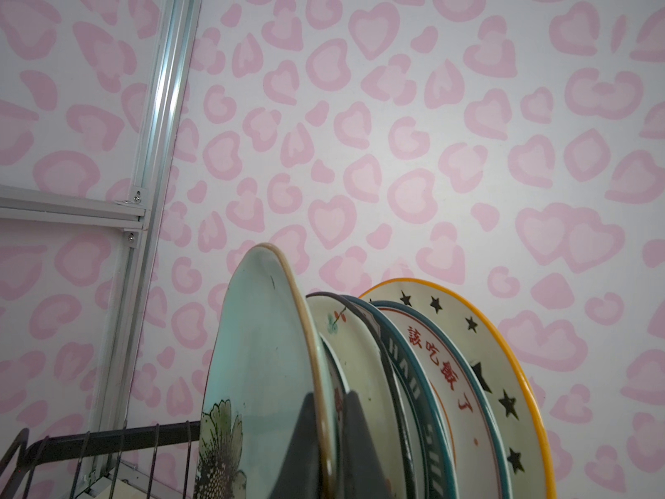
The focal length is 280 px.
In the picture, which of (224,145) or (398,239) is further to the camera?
(224,145)

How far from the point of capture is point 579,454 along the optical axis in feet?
1.146

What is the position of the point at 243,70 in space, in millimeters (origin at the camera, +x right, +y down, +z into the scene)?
(-141, -265, 440)

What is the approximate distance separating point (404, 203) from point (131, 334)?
0.481 m

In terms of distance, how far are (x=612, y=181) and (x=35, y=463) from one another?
24.07 inches

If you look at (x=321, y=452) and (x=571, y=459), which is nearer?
(x=321, y=452)

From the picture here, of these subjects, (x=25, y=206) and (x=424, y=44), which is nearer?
(x=25, y=206)

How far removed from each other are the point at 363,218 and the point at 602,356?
33.9cm

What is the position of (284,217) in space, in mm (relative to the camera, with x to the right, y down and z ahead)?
(-73, -46, 428)

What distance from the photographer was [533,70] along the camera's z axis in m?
0.371

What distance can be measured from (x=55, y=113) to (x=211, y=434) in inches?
15.35

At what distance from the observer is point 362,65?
0.411 m

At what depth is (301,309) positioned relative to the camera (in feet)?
0.306

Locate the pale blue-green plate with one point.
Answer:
(260, 346)

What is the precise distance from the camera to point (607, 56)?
355 millimetres

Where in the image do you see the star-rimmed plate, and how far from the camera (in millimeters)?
(492,389), 178 millimeters

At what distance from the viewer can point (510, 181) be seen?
374 millimetres

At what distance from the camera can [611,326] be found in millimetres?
348

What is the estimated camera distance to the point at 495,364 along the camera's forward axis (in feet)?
0.573
